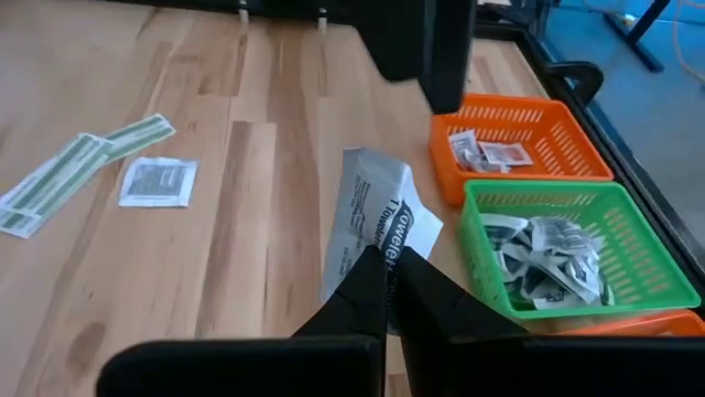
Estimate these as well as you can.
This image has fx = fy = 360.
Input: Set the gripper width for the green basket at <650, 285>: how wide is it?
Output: ~15.6 cm
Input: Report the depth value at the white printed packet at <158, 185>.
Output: ~30.3 cm
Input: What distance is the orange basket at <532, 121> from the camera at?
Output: ~39.1 cm
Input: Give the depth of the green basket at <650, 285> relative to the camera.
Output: ~28.0 cm
